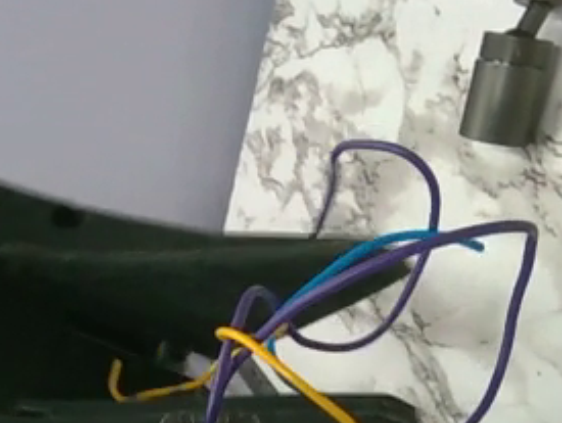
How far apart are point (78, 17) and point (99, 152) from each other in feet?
0.334

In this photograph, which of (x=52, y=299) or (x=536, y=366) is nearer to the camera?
(x=52, y=299)

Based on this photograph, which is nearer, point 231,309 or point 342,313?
point 231,309

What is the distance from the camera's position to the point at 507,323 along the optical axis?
31.2cm

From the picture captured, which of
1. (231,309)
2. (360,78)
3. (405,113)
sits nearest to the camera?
(231,309)

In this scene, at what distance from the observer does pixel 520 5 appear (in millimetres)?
323

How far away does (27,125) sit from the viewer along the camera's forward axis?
62.5cm

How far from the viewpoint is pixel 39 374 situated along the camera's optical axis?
196 mm

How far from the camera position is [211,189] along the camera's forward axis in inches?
27.11

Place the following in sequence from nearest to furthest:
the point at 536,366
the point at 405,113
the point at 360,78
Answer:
the point at 536,366, the point at 405,113, the point at 360,78

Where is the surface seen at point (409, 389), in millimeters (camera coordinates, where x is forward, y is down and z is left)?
(377, 85, -61)

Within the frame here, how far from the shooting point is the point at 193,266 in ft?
0.605

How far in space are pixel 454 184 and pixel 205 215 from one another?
0.352 m

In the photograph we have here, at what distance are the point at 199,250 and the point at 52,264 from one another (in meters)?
0.035

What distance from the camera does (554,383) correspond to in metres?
0.295

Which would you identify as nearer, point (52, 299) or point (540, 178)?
point (52, 299)

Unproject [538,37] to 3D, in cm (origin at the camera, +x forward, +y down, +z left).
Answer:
(33.5, -6.8, -10.2)

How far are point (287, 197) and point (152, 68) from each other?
18.4 cm

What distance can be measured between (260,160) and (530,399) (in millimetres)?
319

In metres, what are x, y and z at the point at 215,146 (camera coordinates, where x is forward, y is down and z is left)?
(0.680, -0.053, 0.055)

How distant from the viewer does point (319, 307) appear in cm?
18.7

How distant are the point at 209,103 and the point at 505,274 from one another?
38.7cm

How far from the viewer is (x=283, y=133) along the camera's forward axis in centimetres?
55.6
